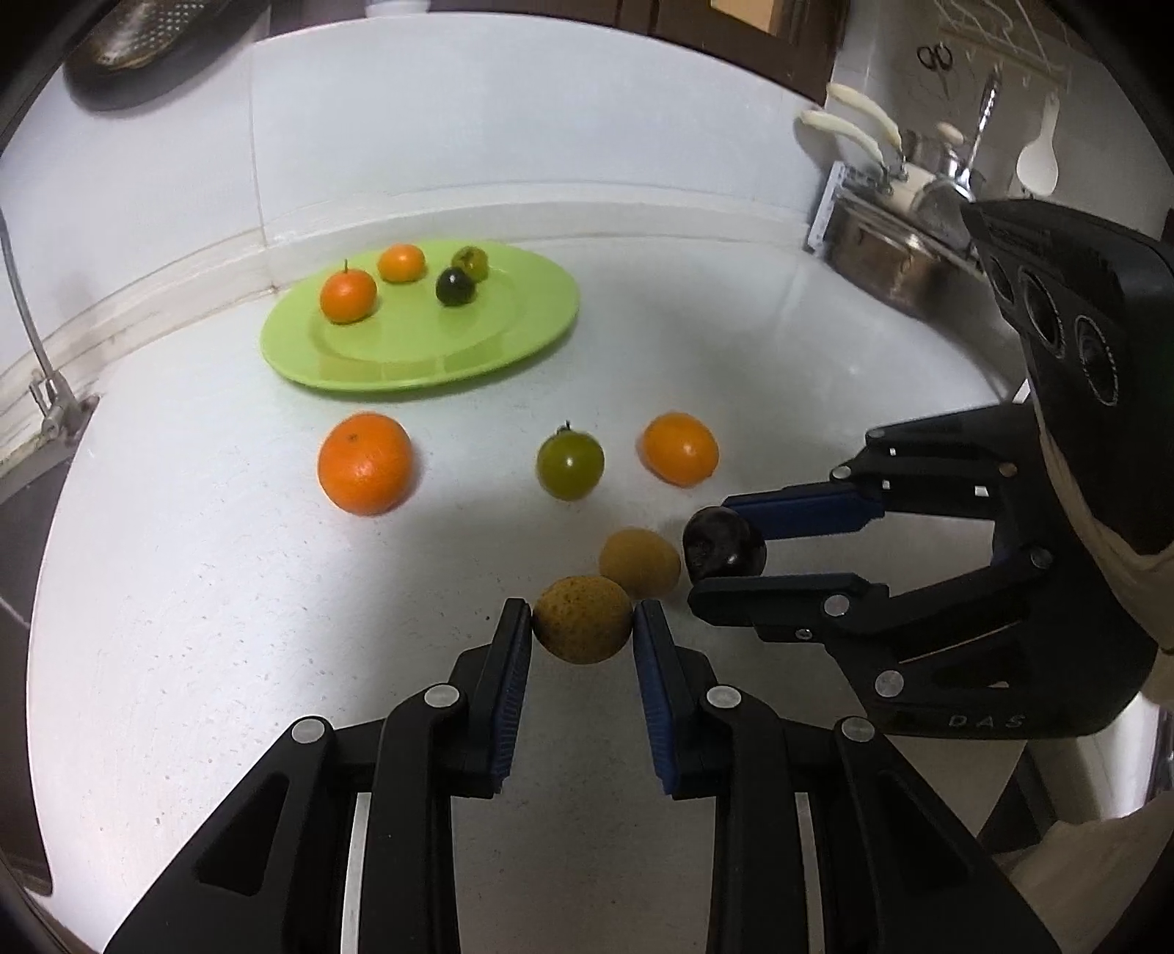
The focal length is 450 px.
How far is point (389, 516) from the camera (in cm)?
17.5
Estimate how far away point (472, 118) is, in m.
0.286
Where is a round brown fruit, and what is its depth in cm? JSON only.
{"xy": [580, 614], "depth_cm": 11.5}
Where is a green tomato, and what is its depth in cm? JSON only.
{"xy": [572, 455], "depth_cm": 17.8}
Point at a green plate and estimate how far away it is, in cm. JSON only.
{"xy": [417, 343], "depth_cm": 25.0}
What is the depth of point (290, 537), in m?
0.161
